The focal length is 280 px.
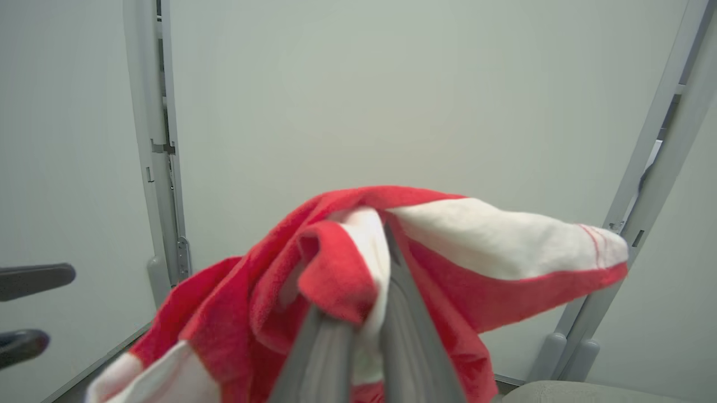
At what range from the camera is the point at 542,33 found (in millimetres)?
439

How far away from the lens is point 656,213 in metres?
0.48

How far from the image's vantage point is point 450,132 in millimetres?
528

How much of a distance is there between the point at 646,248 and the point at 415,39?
58.4 cm

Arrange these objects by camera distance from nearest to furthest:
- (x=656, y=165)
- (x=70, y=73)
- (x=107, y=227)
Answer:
(x=70, y=73) < (x=656, y=165) < (x=107, y=227)

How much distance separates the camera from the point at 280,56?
1.799 feet

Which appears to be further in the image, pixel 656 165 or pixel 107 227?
pixel 107 227

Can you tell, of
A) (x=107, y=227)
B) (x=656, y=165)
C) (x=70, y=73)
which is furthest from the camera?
(x=107, y=227)

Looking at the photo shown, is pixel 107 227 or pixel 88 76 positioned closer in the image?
pixel 88 76

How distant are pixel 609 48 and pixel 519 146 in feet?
0.65

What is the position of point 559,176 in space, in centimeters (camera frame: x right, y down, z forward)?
(37.5, -4.8, 50.8)

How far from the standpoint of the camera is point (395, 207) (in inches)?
3.82

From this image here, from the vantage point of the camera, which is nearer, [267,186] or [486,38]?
[486,38]

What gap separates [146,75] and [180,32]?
0.403 ft

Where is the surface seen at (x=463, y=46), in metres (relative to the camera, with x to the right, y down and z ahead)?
(0.183, -0.270, 0.472)

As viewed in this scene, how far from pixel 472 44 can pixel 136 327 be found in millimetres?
938

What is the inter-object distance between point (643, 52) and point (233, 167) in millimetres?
822

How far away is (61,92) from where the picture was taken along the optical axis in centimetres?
41.7

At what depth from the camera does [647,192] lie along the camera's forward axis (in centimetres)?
48.3

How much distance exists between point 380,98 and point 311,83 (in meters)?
0.14

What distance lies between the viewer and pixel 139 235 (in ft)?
1.97

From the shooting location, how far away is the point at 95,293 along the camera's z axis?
52.8 centimetres

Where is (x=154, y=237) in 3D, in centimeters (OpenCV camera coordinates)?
(-48.2, 8.4, 63.8)
